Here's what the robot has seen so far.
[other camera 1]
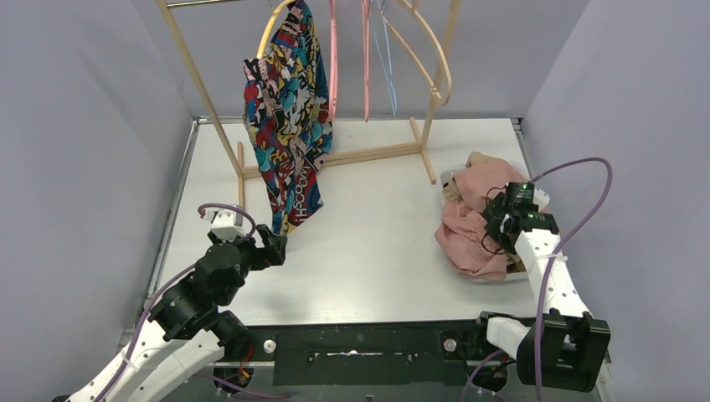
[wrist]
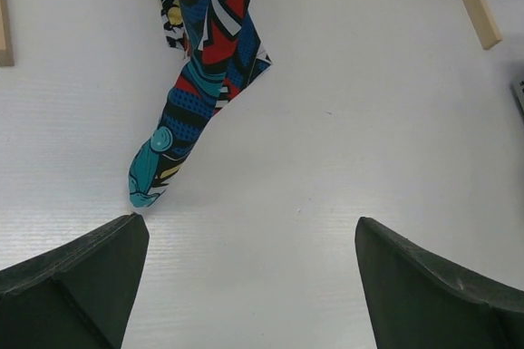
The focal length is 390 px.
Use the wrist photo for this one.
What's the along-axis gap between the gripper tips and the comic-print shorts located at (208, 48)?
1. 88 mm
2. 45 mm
1
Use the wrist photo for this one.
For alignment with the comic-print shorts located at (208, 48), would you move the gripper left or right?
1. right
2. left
2
